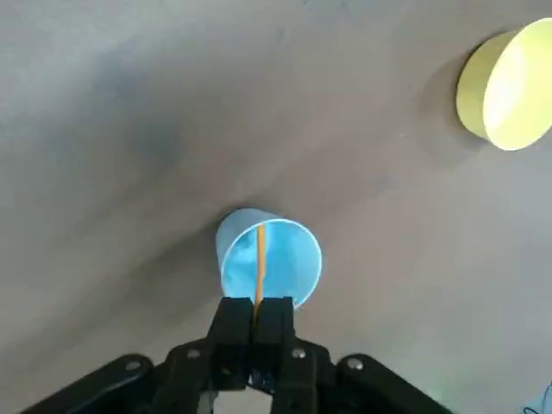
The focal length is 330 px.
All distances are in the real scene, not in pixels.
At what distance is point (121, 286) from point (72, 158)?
0.119 m

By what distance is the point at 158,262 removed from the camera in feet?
0.982

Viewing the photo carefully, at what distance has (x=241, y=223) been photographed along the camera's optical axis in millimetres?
269

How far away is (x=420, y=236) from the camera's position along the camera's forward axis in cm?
40.7

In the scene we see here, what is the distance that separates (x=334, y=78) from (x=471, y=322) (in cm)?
45.2

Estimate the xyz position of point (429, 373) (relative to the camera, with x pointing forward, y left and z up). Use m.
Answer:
(0.538, -0.244, -0.264)

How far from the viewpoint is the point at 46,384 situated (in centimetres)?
30.5

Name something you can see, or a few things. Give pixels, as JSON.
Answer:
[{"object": "gray cup brush", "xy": [258, 262]}]

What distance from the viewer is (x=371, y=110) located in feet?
1.040

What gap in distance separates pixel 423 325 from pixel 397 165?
0.265 meters

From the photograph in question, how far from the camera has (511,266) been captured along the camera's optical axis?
504 mm

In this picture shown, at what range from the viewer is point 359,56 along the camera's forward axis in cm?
29.2

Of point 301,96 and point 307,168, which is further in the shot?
point 307,168

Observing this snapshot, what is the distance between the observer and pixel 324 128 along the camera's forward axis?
0.307 metres

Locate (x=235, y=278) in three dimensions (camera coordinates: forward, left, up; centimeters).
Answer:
(29.3, 3.8, -5.9)

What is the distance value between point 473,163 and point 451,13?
168mm

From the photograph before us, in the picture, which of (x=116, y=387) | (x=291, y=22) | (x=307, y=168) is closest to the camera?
(x=116, y=387)

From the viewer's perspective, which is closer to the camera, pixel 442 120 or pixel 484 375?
pixel 442 120
